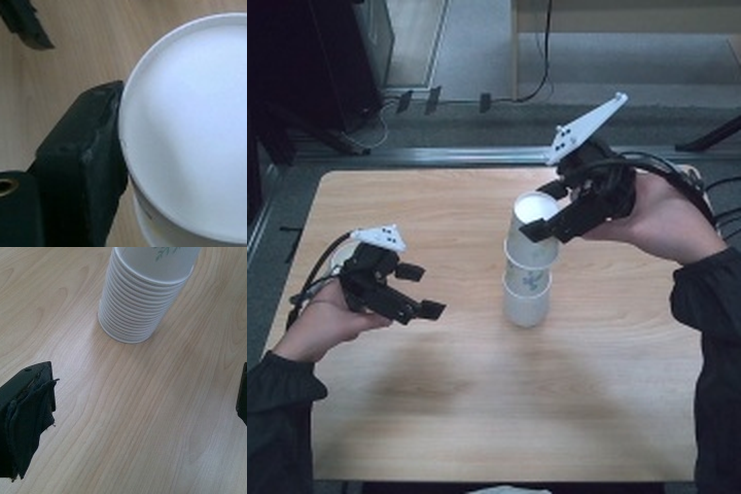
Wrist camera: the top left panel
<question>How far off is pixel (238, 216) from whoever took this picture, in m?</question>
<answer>roughly 0.078m</answer>
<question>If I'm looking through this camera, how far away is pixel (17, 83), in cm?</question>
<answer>roughly 41.9cm</answer>
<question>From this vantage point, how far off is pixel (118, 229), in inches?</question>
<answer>roughly 13.8in</answer>
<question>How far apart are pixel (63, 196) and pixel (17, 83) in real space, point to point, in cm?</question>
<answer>roughly 36.1cm</answer>
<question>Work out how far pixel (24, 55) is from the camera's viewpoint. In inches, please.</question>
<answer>roughly 16.9in</answer>
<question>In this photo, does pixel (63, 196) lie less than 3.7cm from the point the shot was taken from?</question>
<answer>no</answer>
